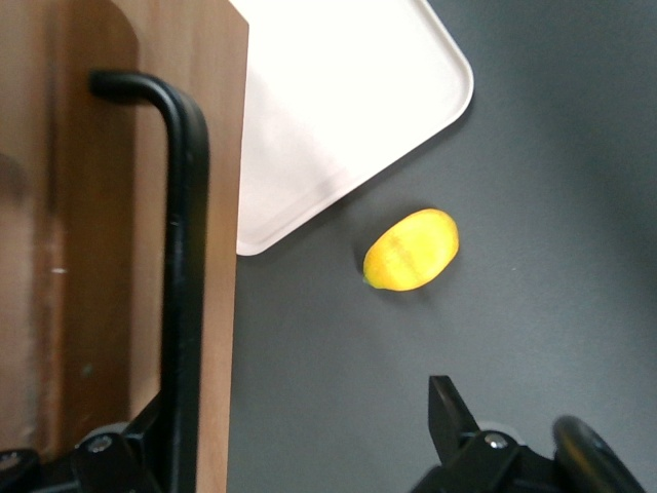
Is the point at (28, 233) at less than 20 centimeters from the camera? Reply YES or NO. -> YES
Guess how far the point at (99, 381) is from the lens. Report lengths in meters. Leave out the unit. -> 0.128
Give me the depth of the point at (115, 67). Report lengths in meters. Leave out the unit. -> 0.130
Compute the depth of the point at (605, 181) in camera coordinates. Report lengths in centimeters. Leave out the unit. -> 31.2
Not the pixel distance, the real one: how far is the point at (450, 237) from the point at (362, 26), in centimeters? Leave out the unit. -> 19.7
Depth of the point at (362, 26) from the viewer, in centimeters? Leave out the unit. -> 33.9
